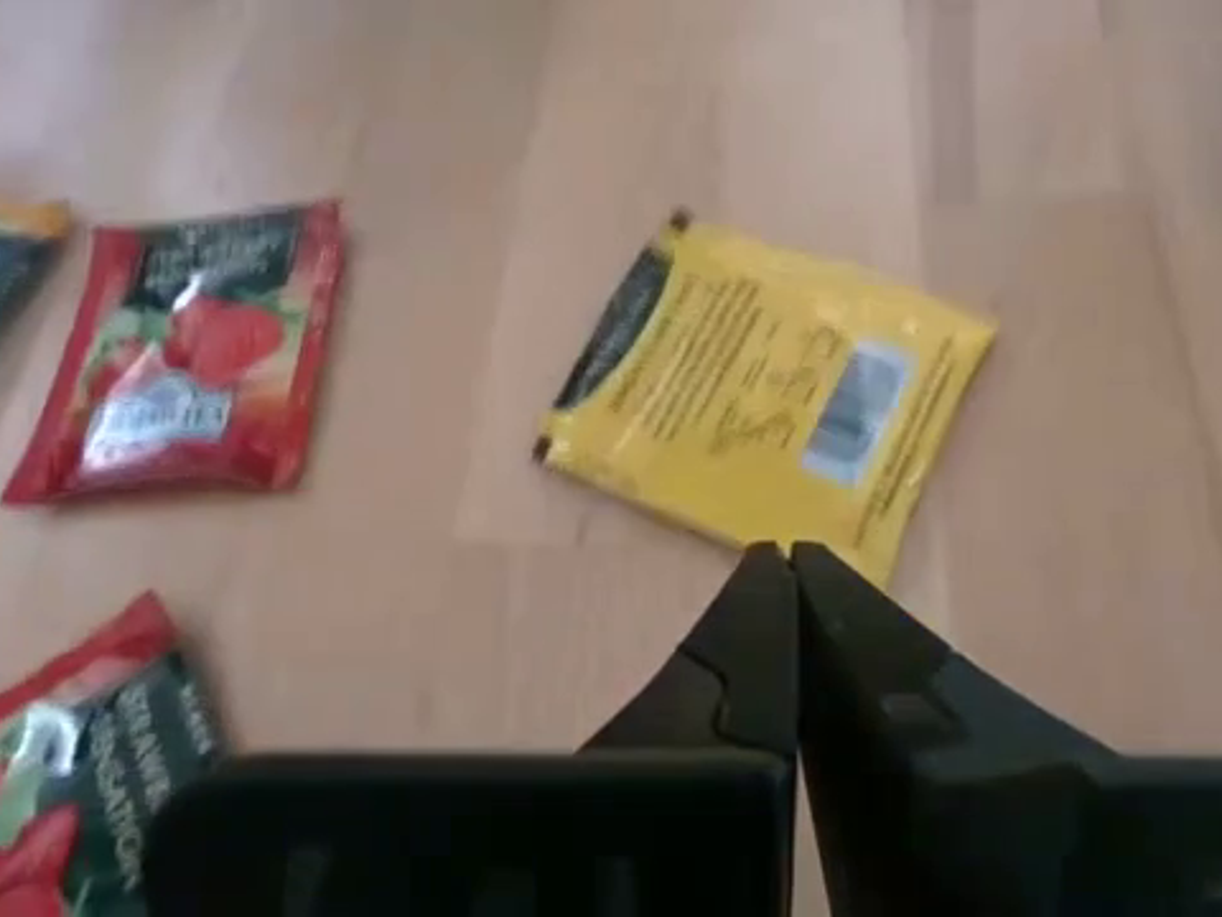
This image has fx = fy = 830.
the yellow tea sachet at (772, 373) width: 7.5cm
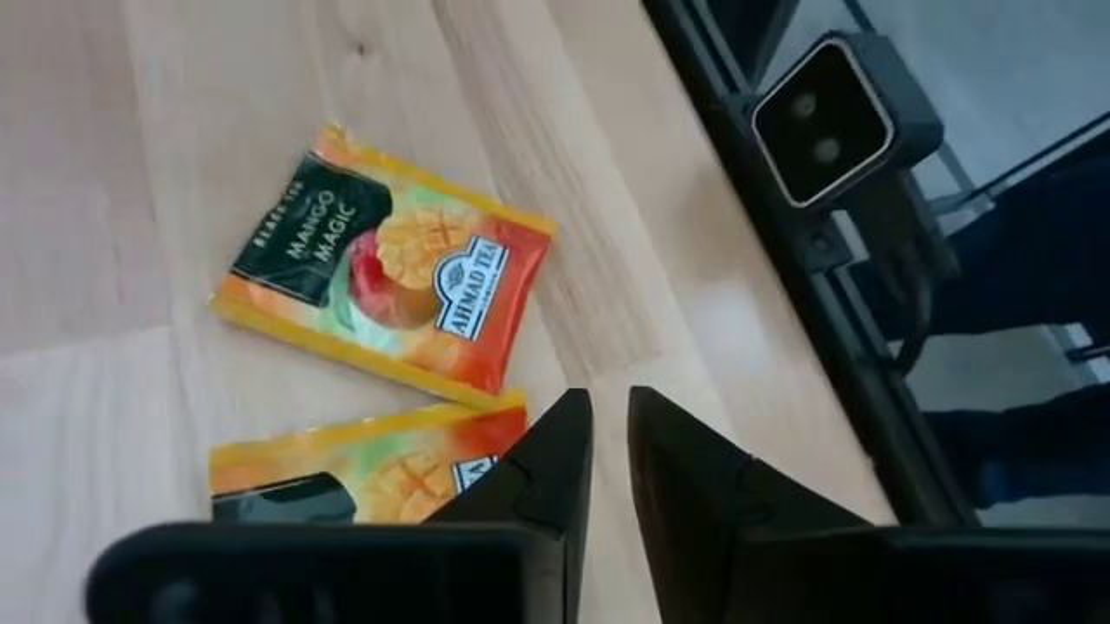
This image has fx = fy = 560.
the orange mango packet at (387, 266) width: 7.4cm
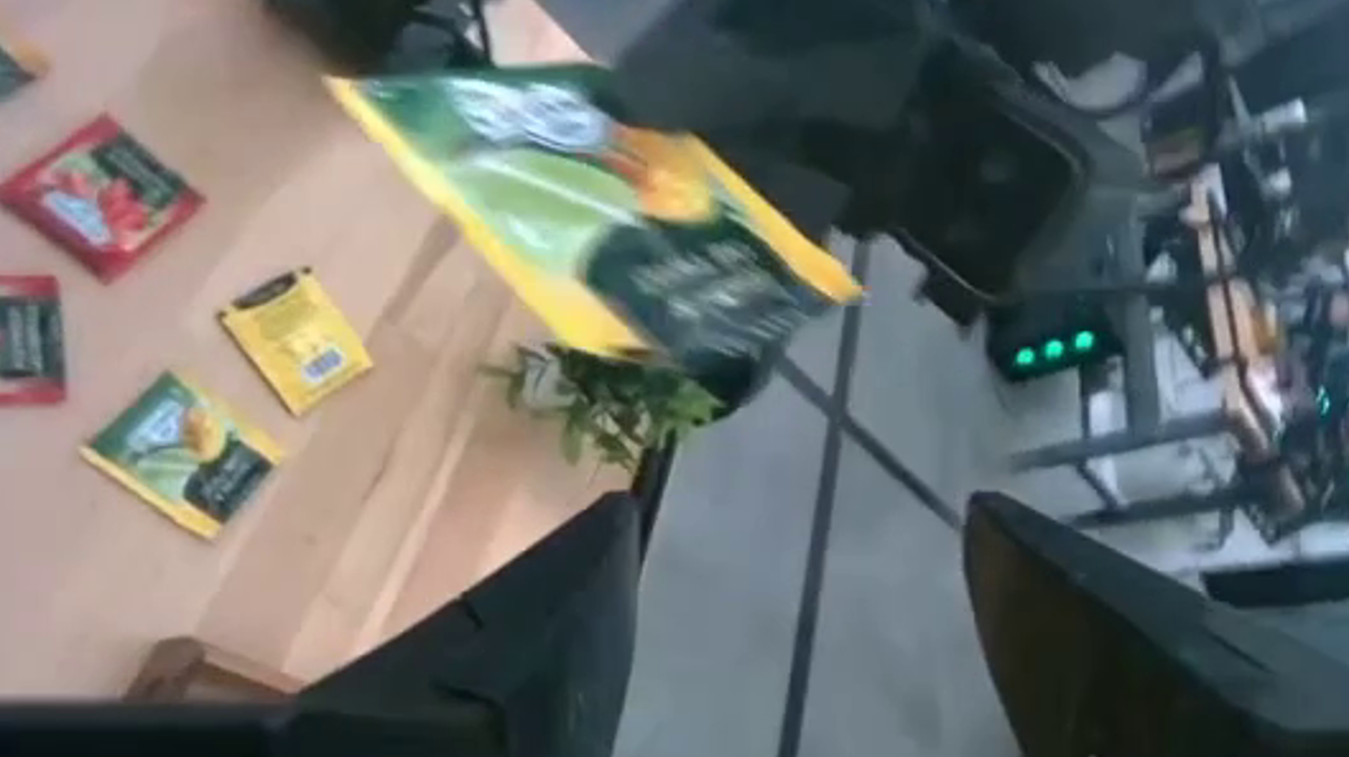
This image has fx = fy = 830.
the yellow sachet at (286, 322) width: 6.2cm
